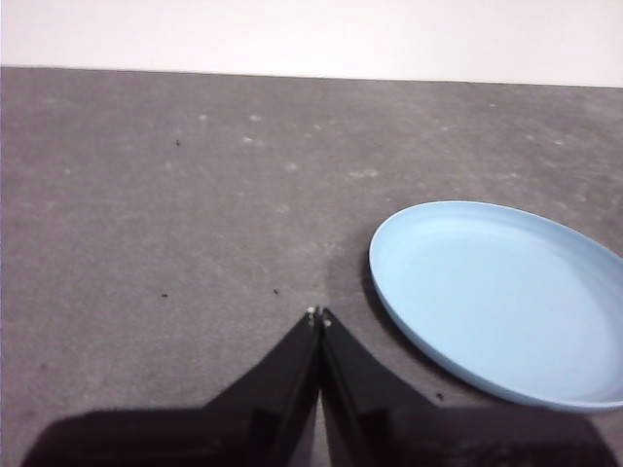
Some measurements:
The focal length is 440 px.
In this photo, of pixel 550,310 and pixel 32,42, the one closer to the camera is pixel 550,310.
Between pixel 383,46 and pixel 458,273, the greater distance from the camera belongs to pixel 383,46.
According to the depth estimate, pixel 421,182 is 46.6 cm from the camera.
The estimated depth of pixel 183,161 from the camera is 44.4 cm.
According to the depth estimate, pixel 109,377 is 23.2 cm from the camera.
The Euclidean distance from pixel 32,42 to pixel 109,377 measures 59.6 cm.
